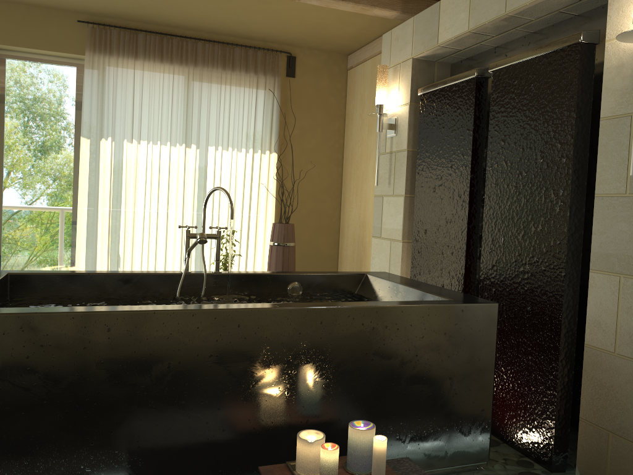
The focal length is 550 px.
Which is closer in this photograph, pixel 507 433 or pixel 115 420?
pixel 115 420

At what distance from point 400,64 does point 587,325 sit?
225cm

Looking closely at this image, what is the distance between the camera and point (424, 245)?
3474 millimetres

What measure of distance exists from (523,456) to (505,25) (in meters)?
2.19

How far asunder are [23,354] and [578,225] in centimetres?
222

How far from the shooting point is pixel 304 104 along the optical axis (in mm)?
5363

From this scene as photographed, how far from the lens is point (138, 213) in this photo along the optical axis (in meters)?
4.85

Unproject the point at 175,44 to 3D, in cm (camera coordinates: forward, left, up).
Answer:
(487, 126, 164)

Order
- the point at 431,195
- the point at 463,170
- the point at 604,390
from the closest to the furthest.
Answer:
1. the point at 604,390
2. the point at 463,170
3. the point at 431,195

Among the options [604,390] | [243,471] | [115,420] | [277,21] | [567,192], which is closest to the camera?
[115,420]

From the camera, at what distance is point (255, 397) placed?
2.02 metres

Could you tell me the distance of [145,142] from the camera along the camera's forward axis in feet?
15.9

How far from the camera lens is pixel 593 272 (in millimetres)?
2241

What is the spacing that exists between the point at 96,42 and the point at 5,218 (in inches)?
66.5

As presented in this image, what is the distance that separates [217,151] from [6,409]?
3549 mm

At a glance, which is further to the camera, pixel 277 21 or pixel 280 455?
pixel 277 21

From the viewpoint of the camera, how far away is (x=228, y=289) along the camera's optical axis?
9.08ft

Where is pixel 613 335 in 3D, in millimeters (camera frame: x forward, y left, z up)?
(2142, -1161, -415)

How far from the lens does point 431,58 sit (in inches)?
144

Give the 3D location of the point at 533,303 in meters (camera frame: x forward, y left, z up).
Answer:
(2.57, -1.02, -0.35)

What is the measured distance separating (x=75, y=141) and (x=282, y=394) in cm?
368

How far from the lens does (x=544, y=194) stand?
253 centimetres

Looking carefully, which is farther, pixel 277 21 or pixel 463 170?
pixel 277 21
